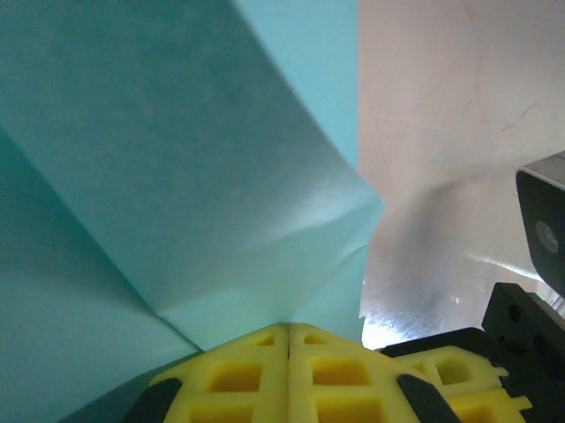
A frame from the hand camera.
Range to point (337, 127)?
[A] 0.080 m [B] 0.123 m
Answer:
[A] 0.080 m
the camera and point (176, 378) less than 0.096 m apart?
[A] No [B] Yes
Answer:
[B] Yes
Please report the distance between the lens and the sheet near (177, 159).
[A] 0.056 m [B] 0.031 m
Answer:
[A] 0.056 m
So how much further back is point (530, 68) than point (259, 158), then?
[A] 0.035 m [B] 0.053 m [C] 0.080 m
Answer:
[C] 0.080 m
need distance the sheet near (177, 159) to point (380, 246)
[A] 0.076 m [B] 0.035 m [C] 0.007 m [D] 0.016 m
Answer:
[A] 0.076 m
